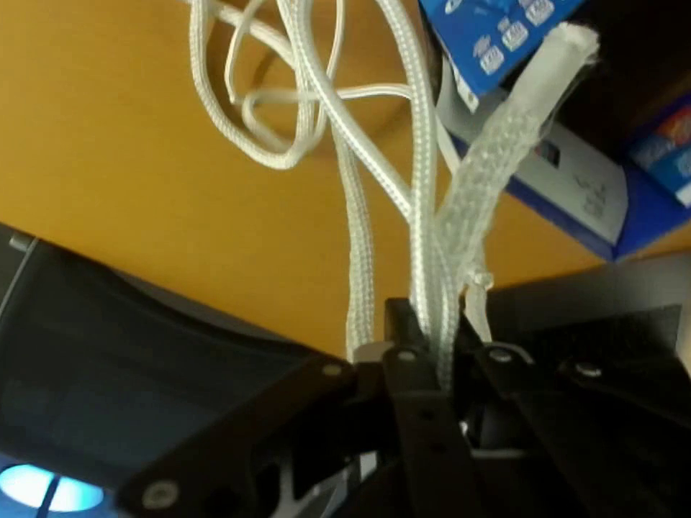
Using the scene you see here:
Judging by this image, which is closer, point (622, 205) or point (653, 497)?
point (653, 497)

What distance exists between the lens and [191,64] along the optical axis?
47.4 centimetres

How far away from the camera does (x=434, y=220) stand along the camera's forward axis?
0.508 feet

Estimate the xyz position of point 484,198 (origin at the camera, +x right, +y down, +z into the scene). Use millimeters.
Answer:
(40, -17, 152)

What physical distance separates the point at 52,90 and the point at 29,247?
0.210 m

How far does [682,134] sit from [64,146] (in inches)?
20.97

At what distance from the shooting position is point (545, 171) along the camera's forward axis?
31.2 cm

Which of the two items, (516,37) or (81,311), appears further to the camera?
(81,311)

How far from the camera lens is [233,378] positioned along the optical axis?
77.6cm

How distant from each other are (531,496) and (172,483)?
5.9cm

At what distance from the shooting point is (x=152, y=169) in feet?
1.806

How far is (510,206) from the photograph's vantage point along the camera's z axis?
58.8cm

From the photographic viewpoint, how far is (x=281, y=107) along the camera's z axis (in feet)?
1.658

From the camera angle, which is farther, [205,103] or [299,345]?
[299,345]

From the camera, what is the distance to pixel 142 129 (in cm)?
51.9

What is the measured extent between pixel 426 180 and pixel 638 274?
59.7cm

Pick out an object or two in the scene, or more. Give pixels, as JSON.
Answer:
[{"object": "ropes", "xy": [422, 179]}]

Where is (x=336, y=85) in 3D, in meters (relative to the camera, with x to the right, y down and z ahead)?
(-0.009, -0.161, 0.489)
